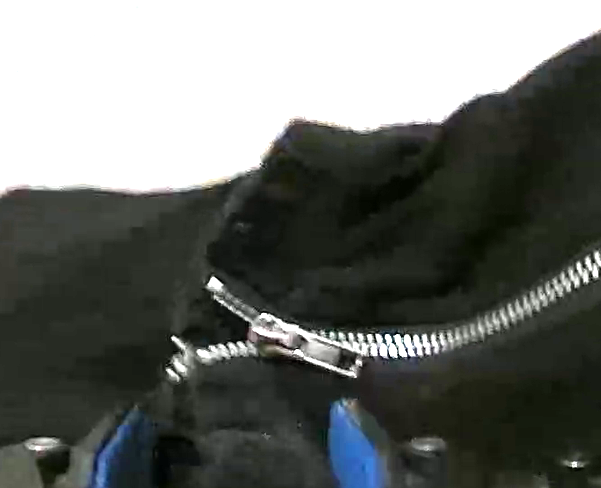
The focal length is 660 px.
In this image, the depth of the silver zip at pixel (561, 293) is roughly 0.131 metres.
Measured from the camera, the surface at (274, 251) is 0.172 metres away.
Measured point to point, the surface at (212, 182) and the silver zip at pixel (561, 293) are 0.205 metres apart.
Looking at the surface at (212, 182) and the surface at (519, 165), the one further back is the surface at (212, 182).
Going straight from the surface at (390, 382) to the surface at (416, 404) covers 0.008 metres.
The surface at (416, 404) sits 0.146 metres from the camera.
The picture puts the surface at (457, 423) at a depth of 0.141 metres.
